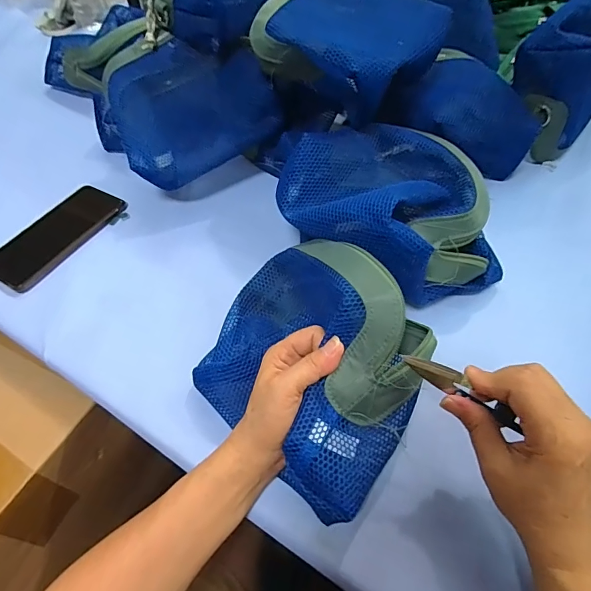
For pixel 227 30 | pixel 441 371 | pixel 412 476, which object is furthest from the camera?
pixel 227 30

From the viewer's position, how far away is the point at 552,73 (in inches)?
18.06

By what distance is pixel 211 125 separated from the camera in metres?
0.529

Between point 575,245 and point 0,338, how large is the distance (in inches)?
25.89

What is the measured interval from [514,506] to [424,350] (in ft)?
0.358

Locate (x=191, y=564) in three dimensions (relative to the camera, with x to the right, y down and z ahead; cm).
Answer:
(-7.3, 18.8, 28.6)

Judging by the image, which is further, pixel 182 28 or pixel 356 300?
pixel 182 28

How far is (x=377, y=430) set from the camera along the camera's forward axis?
12.00 inches

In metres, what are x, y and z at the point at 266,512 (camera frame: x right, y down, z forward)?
(-0.022, 0.169, 0.320)

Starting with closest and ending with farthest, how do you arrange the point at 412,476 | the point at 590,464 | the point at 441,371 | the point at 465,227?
the point at 590,464
the point at 441,371
the point at 412,476
the point at 465,227

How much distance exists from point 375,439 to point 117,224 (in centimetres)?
40.7

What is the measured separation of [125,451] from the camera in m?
0.498

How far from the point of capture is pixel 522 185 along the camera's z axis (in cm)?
51.8

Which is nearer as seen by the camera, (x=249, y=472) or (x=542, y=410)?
(x=542, y=410)

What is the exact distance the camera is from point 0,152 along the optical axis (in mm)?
645

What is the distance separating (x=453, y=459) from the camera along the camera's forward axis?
0.343 meters

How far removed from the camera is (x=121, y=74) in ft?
1.659

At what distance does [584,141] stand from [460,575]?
563mm

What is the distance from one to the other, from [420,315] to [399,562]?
0.219 m

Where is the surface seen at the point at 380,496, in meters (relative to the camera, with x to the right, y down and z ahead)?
(0.066, 0.156, 0.320)

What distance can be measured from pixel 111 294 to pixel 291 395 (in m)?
0.271

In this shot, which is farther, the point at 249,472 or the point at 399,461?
the point at 399,461

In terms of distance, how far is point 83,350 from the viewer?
16.32 inches
